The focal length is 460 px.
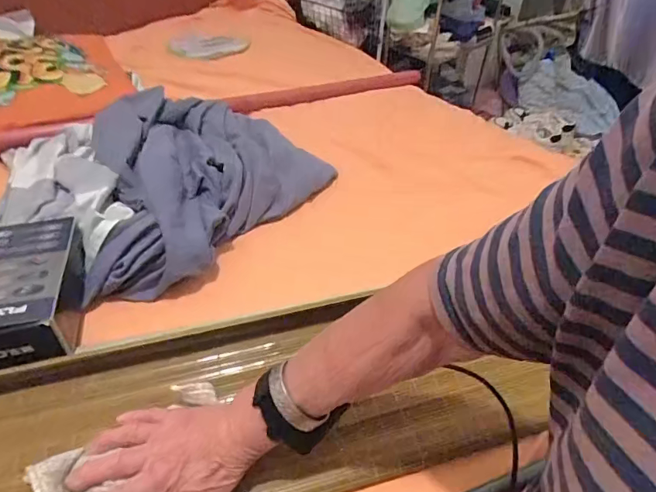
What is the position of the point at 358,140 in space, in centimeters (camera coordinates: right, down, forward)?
(7.5, -25.7, 113.1)

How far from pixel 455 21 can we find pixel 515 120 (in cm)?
35.8

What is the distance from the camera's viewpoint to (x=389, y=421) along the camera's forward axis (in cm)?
48.8

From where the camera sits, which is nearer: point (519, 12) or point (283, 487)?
point (283, 487)

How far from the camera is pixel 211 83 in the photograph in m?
1.14

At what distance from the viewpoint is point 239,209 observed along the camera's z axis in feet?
2.34

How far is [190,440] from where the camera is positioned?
42.0 cm

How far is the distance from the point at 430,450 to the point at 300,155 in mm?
538

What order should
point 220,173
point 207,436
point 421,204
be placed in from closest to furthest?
point 207,436, point 220,173, point 421,204

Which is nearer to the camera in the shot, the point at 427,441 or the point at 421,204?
the point at 427,441

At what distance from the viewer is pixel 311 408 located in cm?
38.4

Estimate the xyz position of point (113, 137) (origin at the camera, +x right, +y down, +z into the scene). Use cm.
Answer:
(-37.8, -19.1, 81.7)

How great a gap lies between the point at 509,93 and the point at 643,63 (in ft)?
1.84

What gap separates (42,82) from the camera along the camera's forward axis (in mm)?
877

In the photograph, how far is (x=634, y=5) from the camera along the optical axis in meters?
1.55

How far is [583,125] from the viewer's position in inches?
61.83

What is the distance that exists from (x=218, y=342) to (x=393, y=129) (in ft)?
2.68

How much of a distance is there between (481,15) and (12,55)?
131.7 cm

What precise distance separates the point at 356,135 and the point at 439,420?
776mm

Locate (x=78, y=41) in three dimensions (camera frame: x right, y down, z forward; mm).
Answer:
(-565, -463, 1052)

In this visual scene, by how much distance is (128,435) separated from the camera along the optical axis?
0.44 meters

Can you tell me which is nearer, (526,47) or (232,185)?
(232,185)

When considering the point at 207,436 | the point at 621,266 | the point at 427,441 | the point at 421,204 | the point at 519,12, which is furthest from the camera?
the point at 519,12
